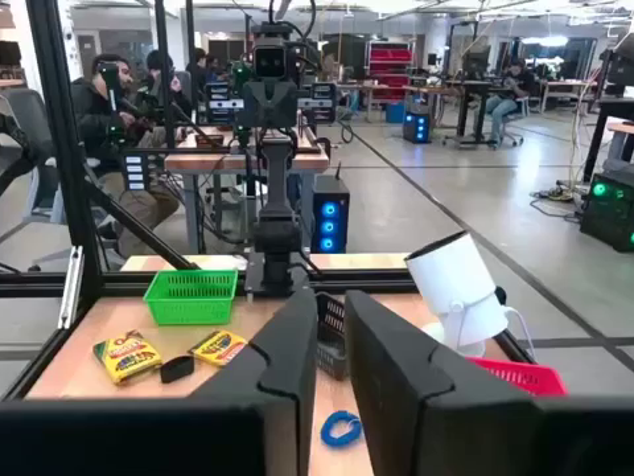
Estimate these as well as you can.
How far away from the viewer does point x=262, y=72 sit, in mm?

604

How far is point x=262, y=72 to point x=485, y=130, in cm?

646.6

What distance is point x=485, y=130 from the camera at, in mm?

6397

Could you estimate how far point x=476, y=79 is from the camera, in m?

5.621

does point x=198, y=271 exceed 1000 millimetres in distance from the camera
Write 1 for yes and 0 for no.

0

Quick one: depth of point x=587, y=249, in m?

3.249

